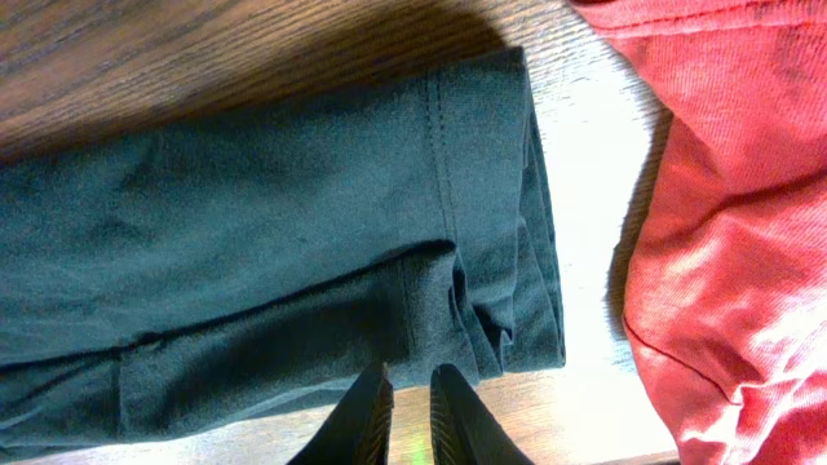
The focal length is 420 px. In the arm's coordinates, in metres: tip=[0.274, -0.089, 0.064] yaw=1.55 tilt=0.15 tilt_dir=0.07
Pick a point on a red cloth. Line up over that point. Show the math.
Red cloth: pixel (728, 56)
Going straight down, the gripper lands at: (408, 237)
Gap right in the picture: about 0.073 m
Gap up in the picture: about 0.063 m
Picture right, in the arm's axes = (cos(yaw), sin(yaw)) = (cos(1.55), sin(1.55)) = (0.021, 1.000)
Picture up, in the arm's axes = (-sin(yaw), cos(yaw)) = (-1.000, 0.021)
Move = gap right * picture right + gap up * picture up = 0.073 * (0.021, 1.000) + 0.063 * (-1.000, 0.021) = (-0.061, 0.074) m
New position = tip + move = (0.274, -0.089) + (-0.061, 0.074) = (0.213, -0.015) m
Length of the move = sqrt((-0.061)^2 + 0.074^2) = 0.096 m
Lined up to begin with (within 0.02 m)? 0.096 >= 0.02, so no
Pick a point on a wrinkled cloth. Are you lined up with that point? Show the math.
Wrinkled cloth: pixel (265, 247)
Going straight down, the gripper lands at: (408, 237)
Gap right in the picture: about -0.050 m
Gap up in the picture: about -0.004 m
Picture right, in the arm's axes = (cos(yaw), sin(yaw)) = (cos(1.55), sin(1.55)) = (0.021, 1.000)
Picture up, in the arm's axes = (-sin(yaw), cos(yaw)) = (-1.000, 0.021)
Move = gap right * picture right + gap up * picture up = -0.050 * (0.021, 1.000) + (-0.004) * (-1.000, 0.021) = (0.003, -0.050) m
New position = tip + move = (0.274, -0.089) + (0.003, -0.050) = (0.277, -0.139) m
Length of the move = sqrt(0.003^2 + (-0.050)^2) = 0.050 m
Lined up (within 0.02 m)? 0.050 >= 0.02, so no
